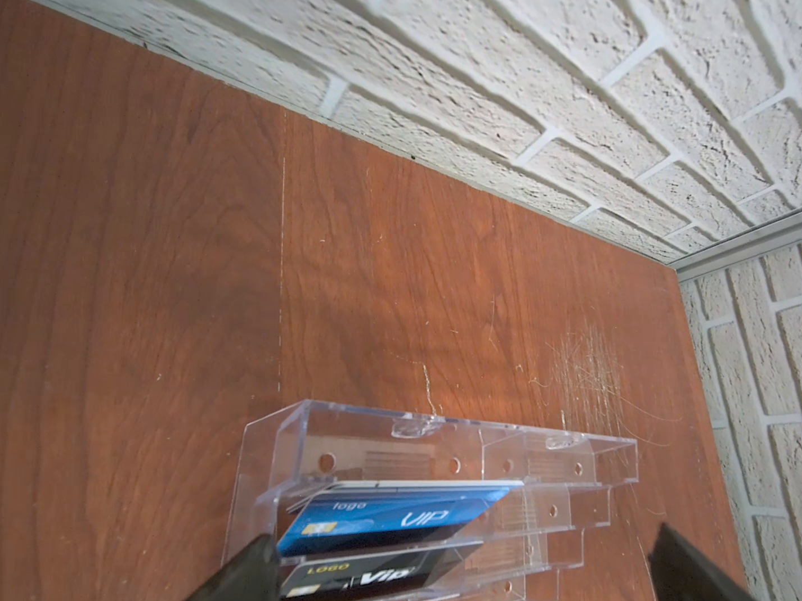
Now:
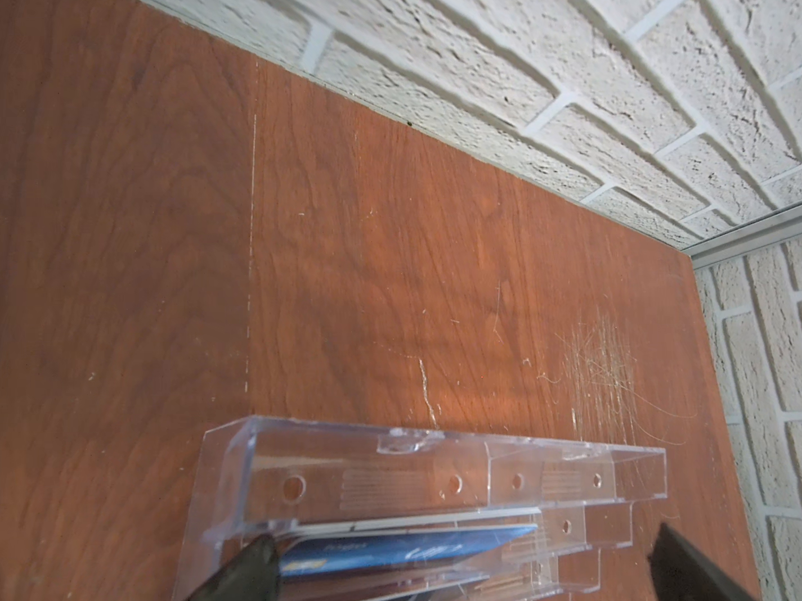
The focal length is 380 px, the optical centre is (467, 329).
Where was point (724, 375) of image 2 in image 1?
[710, 381]
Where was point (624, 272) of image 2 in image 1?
[611, 285]
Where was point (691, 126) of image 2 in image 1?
[666, 155]
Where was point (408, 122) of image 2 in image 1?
[412, 157]
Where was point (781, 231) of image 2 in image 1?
[759, 246]
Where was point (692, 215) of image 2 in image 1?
[675, 232]
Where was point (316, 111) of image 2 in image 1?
[333, 151]
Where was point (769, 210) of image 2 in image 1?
[747, 226]
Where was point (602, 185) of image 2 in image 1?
[588, 206]
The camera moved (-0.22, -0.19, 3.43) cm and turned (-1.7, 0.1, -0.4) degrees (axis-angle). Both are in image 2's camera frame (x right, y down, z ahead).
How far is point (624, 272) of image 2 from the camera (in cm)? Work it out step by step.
Same point in image 1: (611, 285)
Lens distortion: small
With the camera's turn undone = (611, 285) rotated by (1.7, -0.1, 0.4) degrees = (611, 275)
Disparity in x = 611 − 624 = -13 px
Pixels from centre = 611 − 467 = 144 px
Depth = (focal length × move right − pixels from centre × move ahead) ÷ disparity = (380 × (-0.22) − 144 × 3.43) ÷ (-13) = (-83.6 − 493.92) ÷ (-13) = -577.52 ÷ (-13) = 44.4 cm
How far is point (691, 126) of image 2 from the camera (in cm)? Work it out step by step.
Same point in image 1: (666, 155)
Lens distortion: small, but non-square pixels can throw off triangulation
Depth by eye ≈ 34.6 cm
